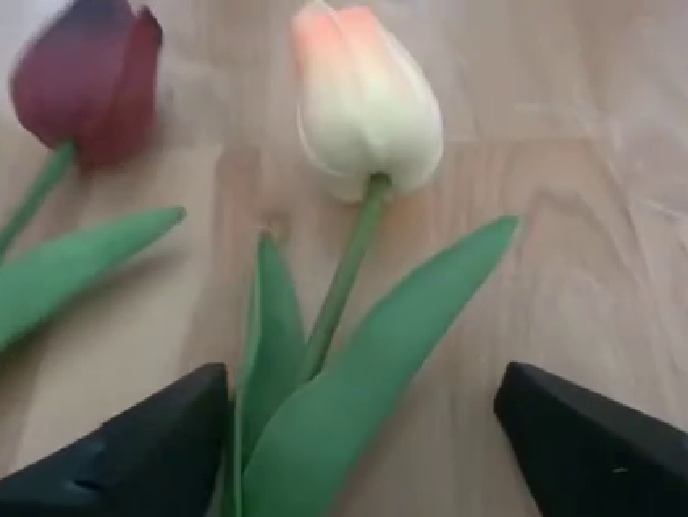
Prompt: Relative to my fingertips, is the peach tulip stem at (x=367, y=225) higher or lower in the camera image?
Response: higher

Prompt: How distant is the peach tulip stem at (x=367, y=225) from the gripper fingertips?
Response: 3.5 cm

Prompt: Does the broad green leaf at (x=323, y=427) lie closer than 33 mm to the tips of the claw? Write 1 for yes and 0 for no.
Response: 1

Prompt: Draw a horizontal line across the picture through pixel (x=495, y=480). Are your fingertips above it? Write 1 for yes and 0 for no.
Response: 1

